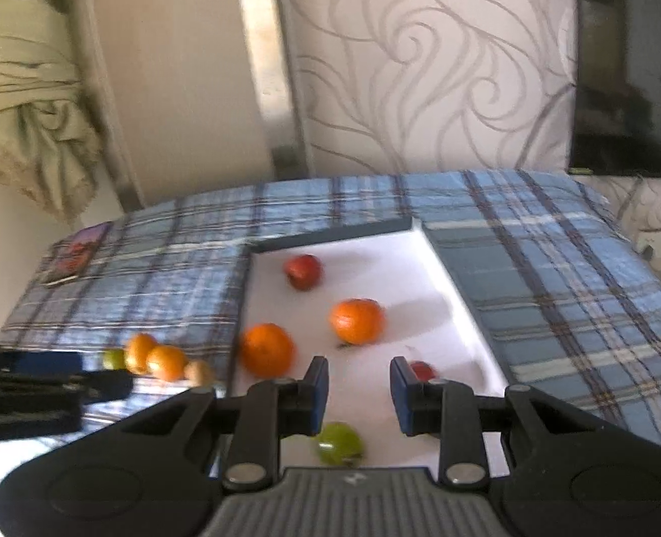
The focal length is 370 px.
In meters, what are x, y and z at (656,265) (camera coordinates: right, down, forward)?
(0.839, -0.011, 0.698)

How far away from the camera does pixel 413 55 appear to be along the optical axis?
531 mm

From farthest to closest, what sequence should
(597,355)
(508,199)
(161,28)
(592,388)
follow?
(161,28)
(508,199)
(597,355)
(592,388)

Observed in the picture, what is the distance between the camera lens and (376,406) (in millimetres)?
239

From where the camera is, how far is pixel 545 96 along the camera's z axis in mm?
535

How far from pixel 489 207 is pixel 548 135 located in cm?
29.8

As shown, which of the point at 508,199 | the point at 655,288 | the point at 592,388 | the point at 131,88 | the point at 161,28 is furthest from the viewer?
the point at 131,88

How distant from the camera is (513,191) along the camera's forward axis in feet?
1.49

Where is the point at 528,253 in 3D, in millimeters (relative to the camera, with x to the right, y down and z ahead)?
(206, -17, 354)

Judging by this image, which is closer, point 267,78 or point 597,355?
point 597,355

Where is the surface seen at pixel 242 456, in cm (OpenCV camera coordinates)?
(-1.6, 3.4, 6.1)

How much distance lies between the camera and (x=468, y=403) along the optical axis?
3.15 inches

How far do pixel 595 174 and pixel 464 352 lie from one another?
0.50m

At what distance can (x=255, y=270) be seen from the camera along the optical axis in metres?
0.36

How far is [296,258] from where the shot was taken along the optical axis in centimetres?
34.8

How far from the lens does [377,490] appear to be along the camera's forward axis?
52mm

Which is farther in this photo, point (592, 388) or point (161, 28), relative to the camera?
point (161, 28)

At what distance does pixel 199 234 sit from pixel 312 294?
0.22 m

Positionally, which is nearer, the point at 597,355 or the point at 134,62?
the point at 597,355

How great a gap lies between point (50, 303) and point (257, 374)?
0.38 meters

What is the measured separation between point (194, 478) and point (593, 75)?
0.67 metres

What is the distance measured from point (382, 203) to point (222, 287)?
0.748 feet

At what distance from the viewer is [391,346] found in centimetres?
28.1
